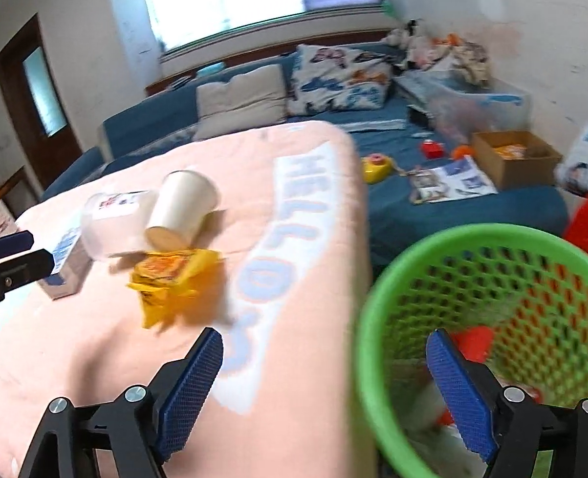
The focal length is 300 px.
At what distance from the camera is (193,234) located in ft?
1.055

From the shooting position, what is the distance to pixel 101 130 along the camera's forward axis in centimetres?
194.6

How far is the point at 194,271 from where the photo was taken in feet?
0.815

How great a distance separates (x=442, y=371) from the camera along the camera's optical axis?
3.55 inches

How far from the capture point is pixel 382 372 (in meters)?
0.181

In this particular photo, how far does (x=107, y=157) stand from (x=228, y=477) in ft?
8.443

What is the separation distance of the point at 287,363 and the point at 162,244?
0.643 ft

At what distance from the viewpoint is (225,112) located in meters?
1.751

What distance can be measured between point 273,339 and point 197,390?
0.136 meters

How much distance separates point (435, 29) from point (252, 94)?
3.857 feet

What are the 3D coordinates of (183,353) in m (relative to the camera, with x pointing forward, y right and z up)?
(0.225, -0.094, -0.093)

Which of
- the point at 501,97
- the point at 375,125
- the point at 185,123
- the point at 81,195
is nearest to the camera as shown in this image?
the point at 81,195

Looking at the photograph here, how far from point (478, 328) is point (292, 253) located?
0.766 ft

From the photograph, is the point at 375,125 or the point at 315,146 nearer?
the point at 315,146

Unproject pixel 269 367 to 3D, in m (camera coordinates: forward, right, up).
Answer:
(0.203, -0.019, -0.092)

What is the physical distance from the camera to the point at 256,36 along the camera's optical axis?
2.138 meters

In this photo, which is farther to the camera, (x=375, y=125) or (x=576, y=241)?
(x=375, y=125)

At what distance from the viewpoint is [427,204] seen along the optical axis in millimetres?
775

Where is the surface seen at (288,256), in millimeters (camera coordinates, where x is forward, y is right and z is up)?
(289, -6, -17)

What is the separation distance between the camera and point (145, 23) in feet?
6.301

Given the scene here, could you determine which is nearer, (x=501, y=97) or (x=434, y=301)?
(x=434, y=301)

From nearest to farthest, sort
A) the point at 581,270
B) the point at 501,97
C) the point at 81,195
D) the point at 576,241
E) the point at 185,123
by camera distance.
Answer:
the point at 581,270 → the point at 576,241 → the point at 81,195 → the point at 501,97 → the point at 185,123

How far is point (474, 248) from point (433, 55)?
145.9 centimetres
